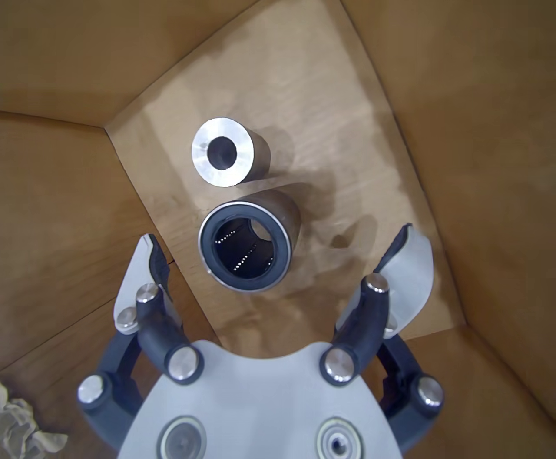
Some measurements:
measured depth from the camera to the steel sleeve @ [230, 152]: 4.9 inches
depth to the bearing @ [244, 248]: 5.6 inches
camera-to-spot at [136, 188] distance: 7.6 inches
